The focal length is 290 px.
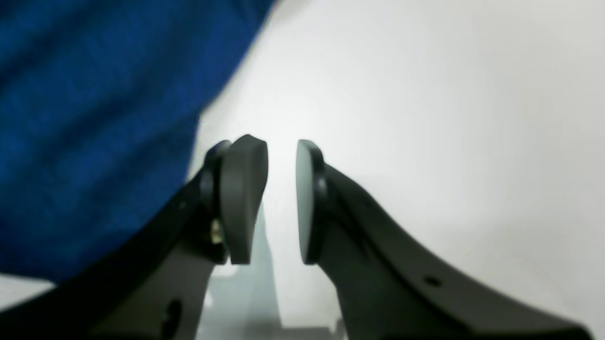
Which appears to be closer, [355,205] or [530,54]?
[355,205]

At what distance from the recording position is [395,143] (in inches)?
7.07

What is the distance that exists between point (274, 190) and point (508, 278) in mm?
170

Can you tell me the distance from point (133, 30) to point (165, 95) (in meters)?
0.032

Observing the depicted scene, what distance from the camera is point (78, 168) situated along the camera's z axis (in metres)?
0.132

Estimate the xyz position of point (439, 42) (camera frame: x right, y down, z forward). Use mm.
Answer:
(87, -81, 192)

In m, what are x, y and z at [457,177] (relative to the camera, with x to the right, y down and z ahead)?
(0.098, 0.005, 0.191)

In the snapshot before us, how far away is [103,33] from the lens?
0.133 m

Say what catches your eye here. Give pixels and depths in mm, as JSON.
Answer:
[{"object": "T-shirt", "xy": [70, 118], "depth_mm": 129}]

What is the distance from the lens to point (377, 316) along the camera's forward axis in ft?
0.211

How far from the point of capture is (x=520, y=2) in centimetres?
21.2

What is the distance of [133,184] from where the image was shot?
0.139 meters

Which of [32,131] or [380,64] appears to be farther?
[380,64]

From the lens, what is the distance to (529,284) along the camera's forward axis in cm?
20.4

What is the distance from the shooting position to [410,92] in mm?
184

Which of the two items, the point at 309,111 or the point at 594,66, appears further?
the point at 594,66

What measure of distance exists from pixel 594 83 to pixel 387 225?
26.5cm

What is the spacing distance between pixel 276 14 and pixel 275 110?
0.054 meters
